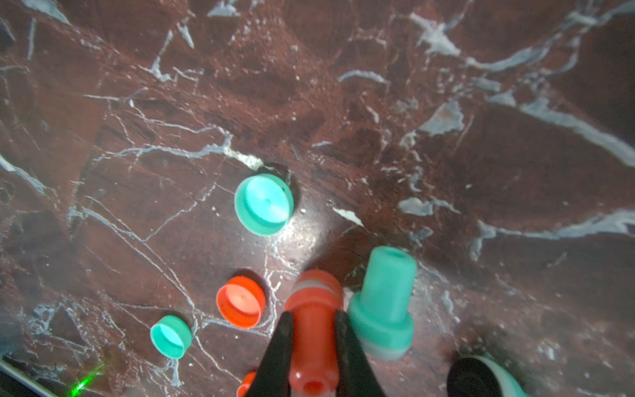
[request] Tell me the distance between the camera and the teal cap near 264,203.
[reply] 105 millimeters.
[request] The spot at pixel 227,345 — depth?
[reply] 144 millimeters.
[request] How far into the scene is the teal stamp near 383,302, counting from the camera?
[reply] 84 millimeters.
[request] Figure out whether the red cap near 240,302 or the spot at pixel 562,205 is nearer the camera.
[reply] The spot at pixel 562,205.
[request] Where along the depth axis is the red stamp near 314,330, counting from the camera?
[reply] 80 millimeters.
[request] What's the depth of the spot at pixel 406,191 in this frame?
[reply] 90 millimeters.
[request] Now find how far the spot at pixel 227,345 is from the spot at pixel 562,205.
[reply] 180 millimeters.
